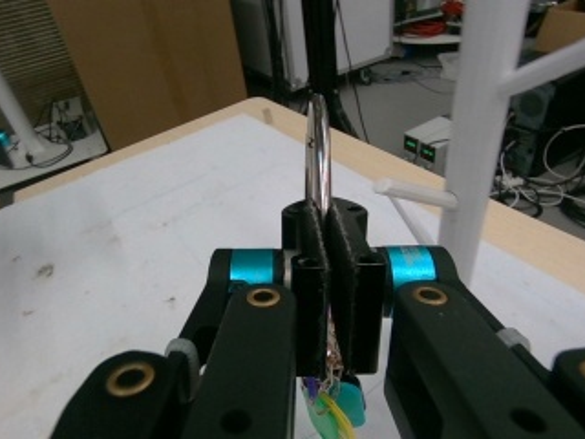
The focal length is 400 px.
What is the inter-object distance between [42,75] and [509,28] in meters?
4.245

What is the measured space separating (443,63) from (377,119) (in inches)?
28.63

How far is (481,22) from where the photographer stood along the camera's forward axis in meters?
0.137

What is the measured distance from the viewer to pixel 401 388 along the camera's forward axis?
0.072 metres

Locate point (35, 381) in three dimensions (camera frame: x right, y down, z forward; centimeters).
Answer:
(-19.7, 12.4, 29.6)

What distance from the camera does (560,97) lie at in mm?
1308

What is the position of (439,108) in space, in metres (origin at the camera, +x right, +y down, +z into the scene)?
(0.770, -0.580, 2.104)

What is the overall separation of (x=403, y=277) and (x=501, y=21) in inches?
4.09

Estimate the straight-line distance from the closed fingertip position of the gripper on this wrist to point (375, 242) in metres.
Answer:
0.268

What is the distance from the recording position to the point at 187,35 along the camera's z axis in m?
1.804

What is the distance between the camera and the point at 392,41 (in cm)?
246.1

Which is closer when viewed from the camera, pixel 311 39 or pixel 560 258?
pixel 560 258

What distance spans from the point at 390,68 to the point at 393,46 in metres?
0.133

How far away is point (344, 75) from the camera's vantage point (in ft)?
8.047

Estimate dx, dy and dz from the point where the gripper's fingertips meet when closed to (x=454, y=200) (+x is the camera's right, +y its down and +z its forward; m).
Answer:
(0.067, -0.015, 0.066)

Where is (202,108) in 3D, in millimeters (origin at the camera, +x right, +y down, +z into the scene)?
(-463, -564, 2011)

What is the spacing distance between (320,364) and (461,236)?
13.3 centimetres

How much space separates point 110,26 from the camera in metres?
1.648

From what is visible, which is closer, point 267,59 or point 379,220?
point 379,220

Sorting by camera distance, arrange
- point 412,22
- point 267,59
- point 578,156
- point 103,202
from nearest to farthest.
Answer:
point 103,202 < point 578,156 < point 267,59 < point 412,22

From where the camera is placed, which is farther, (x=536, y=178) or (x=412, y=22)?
(x=412, y=22)

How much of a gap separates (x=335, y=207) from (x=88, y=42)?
6.304 ft

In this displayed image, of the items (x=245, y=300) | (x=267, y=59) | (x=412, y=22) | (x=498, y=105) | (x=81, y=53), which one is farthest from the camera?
(x=412, y=22)

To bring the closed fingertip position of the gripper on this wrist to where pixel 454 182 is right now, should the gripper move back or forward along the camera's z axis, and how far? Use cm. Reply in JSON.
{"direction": "forward", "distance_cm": 6.3}

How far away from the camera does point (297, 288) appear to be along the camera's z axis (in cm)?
8.2

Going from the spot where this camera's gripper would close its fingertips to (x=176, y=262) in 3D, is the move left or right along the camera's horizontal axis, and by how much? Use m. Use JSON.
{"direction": "left", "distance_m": 0.118}

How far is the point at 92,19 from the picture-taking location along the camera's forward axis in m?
1.609
